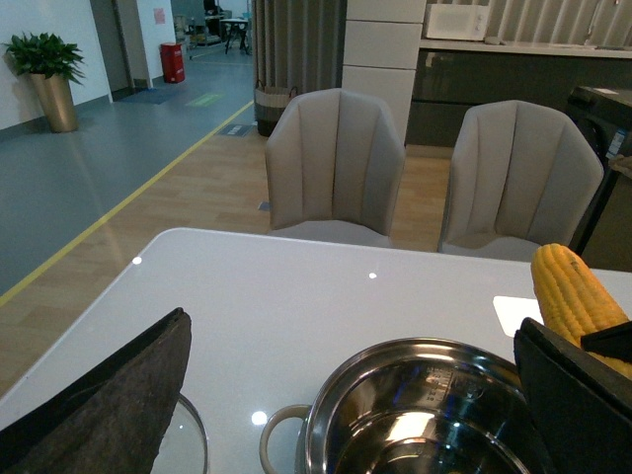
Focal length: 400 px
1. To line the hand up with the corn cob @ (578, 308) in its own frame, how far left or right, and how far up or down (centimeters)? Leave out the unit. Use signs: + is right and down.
+16.3, +9.5
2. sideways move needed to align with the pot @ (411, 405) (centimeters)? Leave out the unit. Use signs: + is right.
+8.8
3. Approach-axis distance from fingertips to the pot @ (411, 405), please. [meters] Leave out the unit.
0.180
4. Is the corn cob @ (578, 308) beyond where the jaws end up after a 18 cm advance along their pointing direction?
no
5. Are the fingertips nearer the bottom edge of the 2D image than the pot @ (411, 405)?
no
